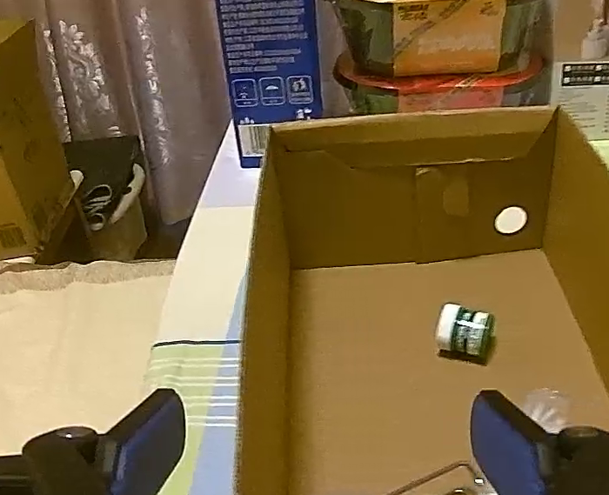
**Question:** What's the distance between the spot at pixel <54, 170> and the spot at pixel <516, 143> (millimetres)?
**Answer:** 1045

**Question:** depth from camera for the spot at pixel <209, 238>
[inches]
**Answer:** 22.3

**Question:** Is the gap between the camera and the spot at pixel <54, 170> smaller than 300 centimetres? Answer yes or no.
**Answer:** yes

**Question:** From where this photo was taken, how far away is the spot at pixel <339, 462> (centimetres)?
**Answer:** 36.6

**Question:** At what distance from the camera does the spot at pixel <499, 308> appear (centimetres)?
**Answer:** 45.4

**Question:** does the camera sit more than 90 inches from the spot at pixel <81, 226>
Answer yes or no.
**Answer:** no

